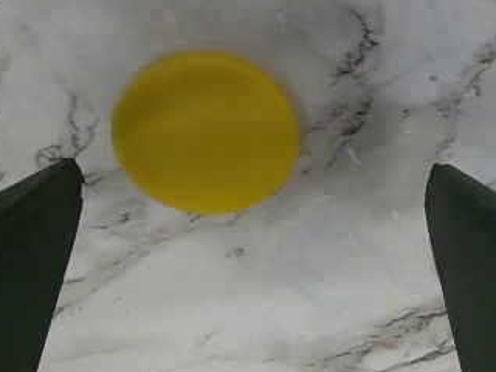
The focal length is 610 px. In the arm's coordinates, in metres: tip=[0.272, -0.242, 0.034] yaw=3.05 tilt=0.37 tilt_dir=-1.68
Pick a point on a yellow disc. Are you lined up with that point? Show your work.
Yellow disc: at (203, 123)
Going straight down, the gripper lands at: (254, 143)
Offset right in the picture ≈ -0.013 m
Offset up in the picture ≈ 0.006 m
Picture right, in the arm's axes = (cos(yaw), sin(yaw)) = (cos(3.05), sin(3.05)) = (-0.996, 0.091)
Picture up, in the arm's axes = (-sin(yaw), cos(yaw)) = (-0.091, -0.996)
Move = offset right × picture right + offset up × picture up = -0.013 × (-0.996, 0.091) + 0.006 × (-0.091, -0.996) = (0.012, -0.007) m
New position = tip + move = (0.272, -0.242) + (0.012, -0.007) = (0.284, -0.249) m
Distance to move = √(0.012² + (-0.007)²) = 0.014 m
Lined up (within 0.02 m)? 0.014 < 0.02, so yes
